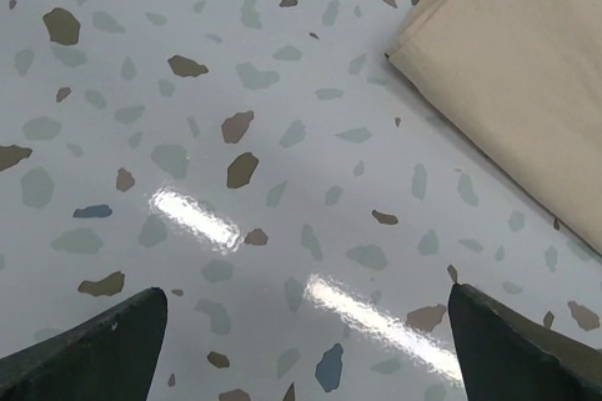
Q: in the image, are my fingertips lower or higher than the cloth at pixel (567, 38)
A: Lower.
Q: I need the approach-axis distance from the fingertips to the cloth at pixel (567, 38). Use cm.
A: 16.6 cm.
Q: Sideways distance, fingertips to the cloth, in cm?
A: Right by 13.6 cm.
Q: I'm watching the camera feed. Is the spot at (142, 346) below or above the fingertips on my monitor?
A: Below.
